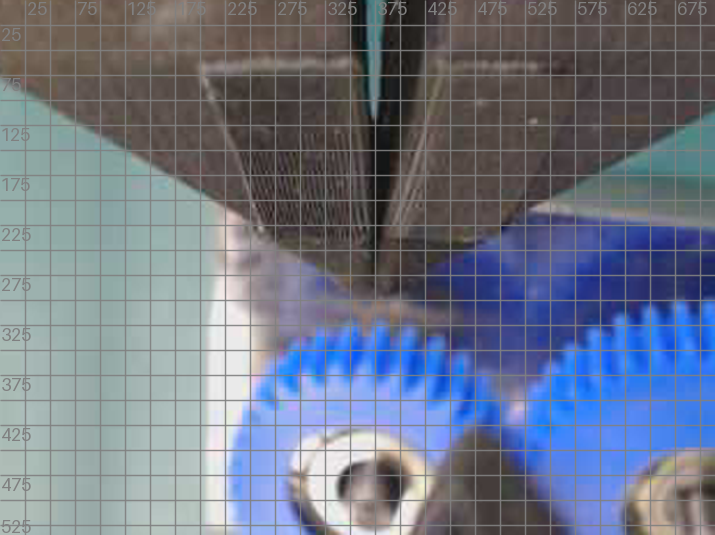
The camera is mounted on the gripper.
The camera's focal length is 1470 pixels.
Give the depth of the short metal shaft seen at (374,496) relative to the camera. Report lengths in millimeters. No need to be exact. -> 292 mm
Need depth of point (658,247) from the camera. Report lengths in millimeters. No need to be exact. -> 324 mm
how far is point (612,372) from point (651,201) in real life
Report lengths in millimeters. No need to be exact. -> 51 mm
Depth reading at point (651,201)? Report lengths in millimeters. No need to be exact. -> 326 mm
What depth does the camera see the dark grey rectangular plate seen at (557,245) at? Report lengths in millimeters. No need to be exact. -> 326 mm
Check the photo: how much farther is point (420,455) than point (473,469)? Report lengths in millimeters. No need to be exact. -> 56 mm
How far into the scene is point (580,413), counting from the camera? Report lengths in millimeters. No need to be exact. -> 295 mm
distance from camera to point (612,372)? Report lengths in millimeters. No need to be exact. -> 293 mm
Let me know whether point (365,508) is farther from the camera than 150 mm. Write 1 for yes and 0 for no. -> 1
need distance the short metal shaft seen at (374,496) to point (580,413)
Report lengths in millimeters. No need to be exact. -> 45 mm
